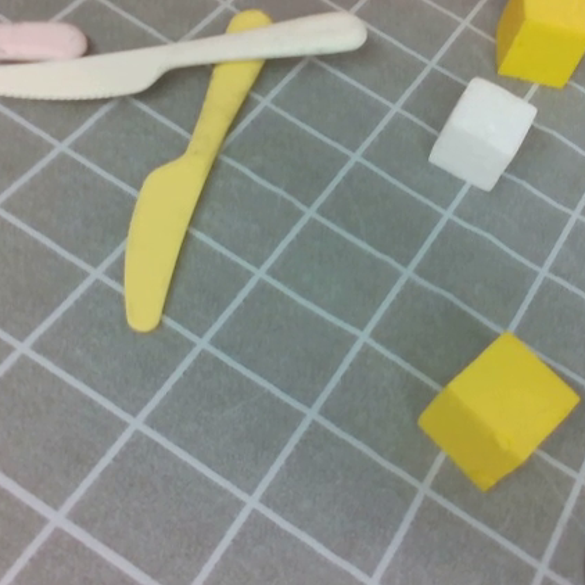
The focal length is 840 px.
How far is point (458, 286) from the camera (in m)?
0.35
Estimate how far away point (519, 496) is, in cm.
30.4
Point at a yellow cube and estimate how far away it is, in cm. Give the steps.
Position in the image: (495, 409)
Edge pixels: (450, 458), (543, 365)
Size in pixels = √((543 − 450)² + (458 − 365)²) = 132 px
Physical size ≈ 4.7 cm
Depth = focal length × physical size ÷ size in pixels = 840 × 4.7 ÷ 132 = 29.9 cm
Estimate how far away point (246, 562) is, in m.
0.27
